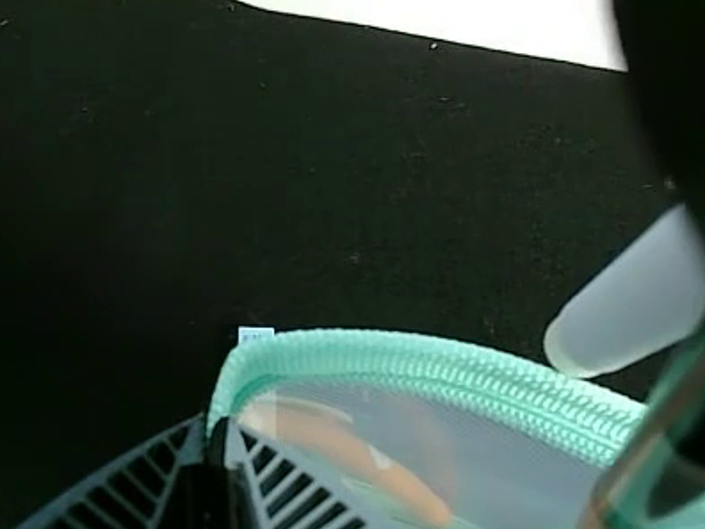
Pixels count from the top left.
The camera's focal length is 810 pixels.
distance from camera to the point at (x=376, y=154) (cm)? 33 cm.
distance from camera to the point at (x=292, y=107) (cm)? 32 cm.
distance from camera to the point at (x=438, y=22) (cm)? 34 cm.
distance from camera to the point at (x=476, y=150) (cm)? 34 cm.
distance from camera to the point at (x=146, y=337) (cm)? 29 cm.
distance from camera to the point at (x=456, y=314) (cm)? 31 cm.
